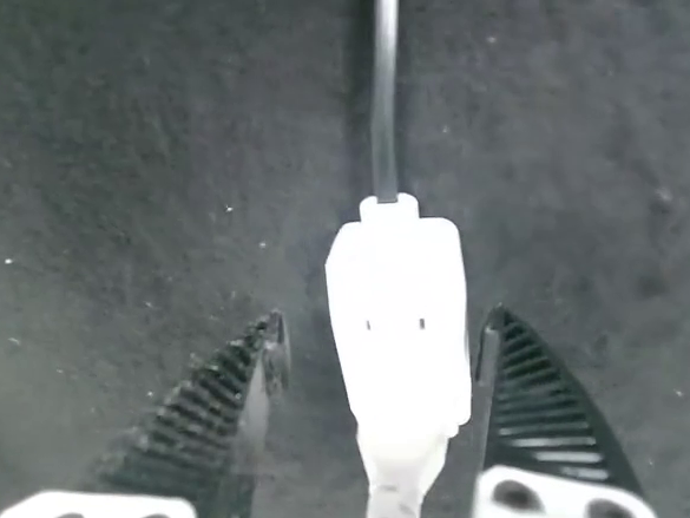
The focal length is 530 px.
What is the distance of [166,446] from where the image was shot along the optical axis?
8.6 cm

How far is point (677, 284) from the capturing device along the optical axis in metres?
0.132

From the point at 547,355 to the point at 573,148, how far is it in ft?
0.150

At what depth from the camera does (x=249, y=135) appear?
121 millimetres

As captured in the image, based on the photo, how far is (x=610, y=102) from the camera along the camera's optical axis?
4.44 inches

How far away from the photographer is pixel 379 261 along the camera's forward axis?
0.118 metres

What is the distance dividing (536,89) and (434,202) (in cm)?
3.2

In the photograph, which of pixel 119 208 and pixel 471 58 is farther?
pixel 119 208

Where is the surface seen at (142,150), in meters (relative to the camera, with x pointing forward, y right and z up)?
(0.124, -0.047, 0.025)

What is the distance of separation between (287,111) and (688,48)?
0.268 ft

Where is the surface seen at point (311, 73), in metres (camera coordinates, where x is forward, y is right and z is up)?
(0.113, -0.007, 0.039)

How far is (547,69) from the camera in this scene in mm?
110

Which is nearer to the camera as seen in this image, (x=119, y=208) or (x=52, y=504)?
(x=52, y=504)

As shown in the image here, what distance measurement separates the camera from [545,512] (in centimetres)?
7.3

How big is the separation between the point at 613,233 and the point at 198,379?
9.8 centimetres

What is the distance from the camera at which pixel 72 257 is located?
0.139 metres

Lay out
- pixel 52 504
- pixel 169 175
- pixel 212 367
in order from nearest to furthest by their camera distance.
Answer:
pixel 52 504 < pixel 212 367 < pixel 169 175

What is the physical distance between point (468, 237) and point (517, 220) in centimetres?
1.2

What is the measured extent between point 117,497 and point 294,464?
103mm

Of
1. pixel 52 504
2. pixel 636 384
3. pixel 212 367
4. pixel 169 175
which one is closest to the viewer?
pixel 52 504

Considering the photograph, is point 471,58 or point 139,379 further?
point 139,379

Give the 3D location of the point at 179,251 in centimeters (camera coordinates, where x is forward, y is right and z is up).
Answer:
(13.6, -4.2, 0.2)

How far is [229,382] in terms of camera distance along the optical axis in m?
0.100
